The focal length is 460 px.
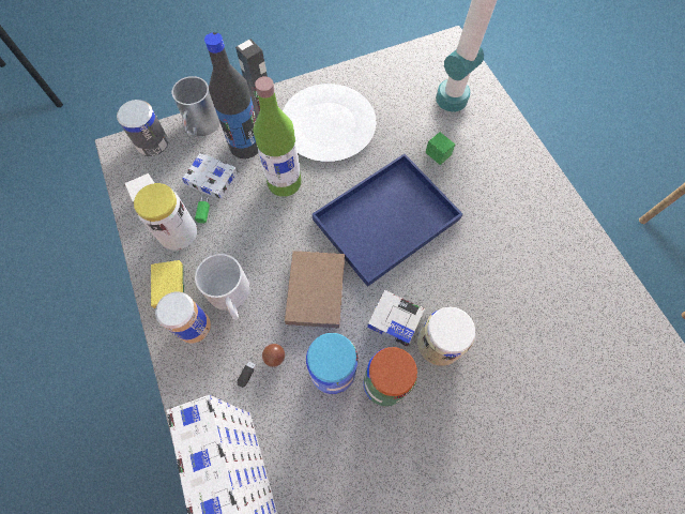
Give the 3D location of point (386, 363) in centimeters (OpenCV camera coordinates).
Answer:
(7.1, 16.9, 73.9)

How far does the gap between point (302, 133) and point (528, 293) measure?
2.013 feet

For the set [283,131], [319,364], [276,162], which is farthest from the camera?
[276,162]

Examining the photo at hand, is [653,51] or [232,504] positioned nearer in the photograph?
[232,504]

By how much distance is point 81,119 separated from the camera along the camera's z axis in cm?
195.7

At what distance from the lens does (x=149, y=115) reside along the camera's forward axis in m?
0.98

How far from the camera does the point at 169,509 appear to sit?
139.5 cm

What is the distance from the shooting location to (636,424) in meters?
0.85

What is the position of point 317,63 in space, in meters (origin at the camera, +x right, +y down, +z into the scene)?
(-0.113, -0.867, 2.084)

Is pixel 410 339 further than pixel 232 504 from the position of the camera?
Yes

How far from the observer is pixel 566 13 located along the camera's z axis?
7.267 ft

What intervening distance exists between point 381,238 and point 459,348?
0.993 feet

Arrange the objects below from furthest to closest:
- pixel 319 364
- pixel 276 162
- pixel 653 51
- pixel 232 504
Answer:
pixel 653 51
pixel 276 162
pixel 319 364
pixel 232 504

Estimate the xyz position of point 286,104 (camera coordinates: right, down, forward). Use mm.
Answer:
(-134, -364, 1109)

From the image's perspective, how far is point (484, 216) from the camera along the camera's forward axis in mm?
1011

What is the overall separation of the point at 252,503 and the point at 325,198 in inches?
24.34

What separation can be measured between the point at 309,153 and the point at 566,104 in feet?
4.81

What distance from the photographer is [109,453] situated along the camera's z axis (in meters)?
1.45

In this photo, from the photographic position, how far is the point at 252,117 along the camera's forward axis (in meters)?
0.97

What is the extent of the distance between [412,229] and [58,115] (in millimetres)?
1750

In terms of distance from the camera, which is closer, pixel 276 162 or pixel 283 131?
pixel 283 131

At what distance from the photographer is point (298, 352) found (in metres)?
0.89

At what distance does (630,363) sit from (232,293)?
0.77 m
